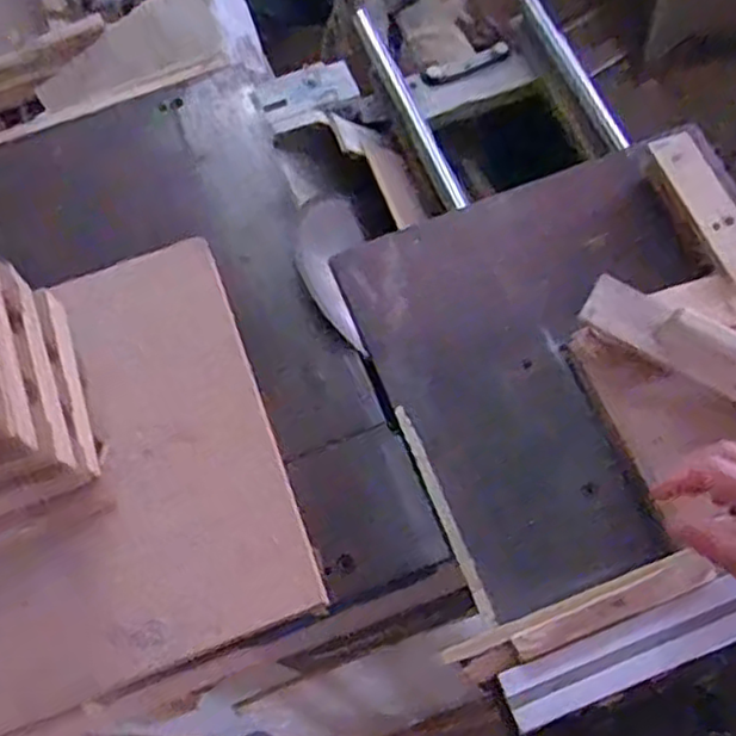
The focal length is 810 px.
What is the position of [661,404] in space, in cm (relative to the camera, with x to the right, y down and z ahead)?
(22.3, 2.9, 59.5)

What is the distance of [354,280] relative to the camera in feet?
2.30

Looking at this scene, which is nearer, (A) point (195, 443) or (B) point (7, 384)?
(B) point (7, 384)

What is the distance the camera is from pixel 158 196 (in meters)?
0.77

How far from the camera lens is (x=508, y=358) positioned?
0.66 metres

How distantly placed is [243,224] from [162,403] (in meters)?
0.18

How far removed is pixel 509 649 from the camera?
20.22 inches

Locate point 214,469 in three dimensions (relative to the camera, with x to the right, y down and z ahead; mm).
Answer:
(-115, 79, 622)

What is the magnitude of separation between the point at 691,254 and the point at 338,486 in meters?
0.34

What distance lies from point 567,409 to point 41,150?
0.57 meters

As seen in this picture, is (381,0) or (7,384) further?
(381,0)

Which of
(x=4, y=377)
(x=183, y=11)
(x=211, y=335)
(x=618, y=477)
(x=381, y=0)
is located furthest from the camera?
(x=381, y=0)

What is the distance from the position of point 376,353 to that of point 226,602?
23.1 cm

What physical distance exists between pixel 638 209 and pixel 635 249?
3.7 cm

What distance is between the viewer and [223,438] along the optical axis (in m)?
0.63

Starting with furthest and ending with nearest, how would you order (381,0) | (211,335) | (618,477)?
1. (381,0)
2. (211,335)
3. (618,477)

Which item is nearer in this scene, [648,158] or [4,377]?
[4,377]

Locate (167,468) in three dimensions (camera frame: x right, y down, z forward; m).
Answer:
(-0.150, 0.078, 0.623)

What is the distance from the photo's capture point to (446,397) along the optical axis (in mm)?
659

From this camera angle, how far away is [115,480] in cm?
61.7

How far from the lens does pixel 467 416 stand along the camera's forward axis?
0.65m

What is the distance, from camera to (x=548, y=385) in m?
0.63

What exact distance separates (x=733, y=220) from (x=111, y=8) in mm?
735
